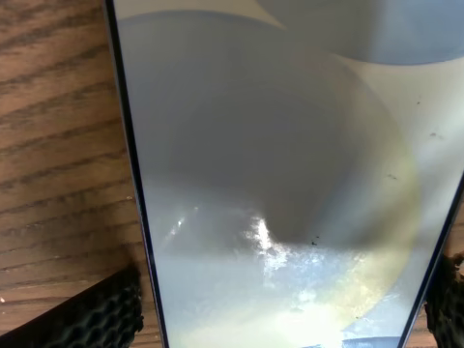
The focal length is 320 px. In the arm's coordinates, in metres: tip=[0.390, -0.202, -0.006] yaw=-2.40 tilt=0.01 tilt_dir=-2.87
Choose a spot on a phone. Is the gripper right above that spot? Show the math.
Phone: pixel (308, 106)
Spot straight below the gripper: (271, 285)
Gap right in the image ≈ 0.007 m
Gap up in the image ≈ 0.057 m
Image right, in the arm's axes = (cos(yaw), sin(yaw)) = (cos(-2.40), sin(-2.40)) = (-0.737, -0.675)
Image up, in the arm's axes = (-sin(yaw), cos(yaw)) = (0.675, -0.737)
Move = gap right × image right + gap up × image up = 0.007 × (-0.737, -0.675) + 0.057 × (0.675, -0.737) = (0.033, -0.047) m
Goal = tip + move = (0.390, -0.202) + (0.033, -0.047) = (0.423, -0.249) m
Distance to move = √(0.033² + (-0.047)²) = 0.057 m
Lined up (within 0.02 m)? 0.057 ≥ 0.02, so no
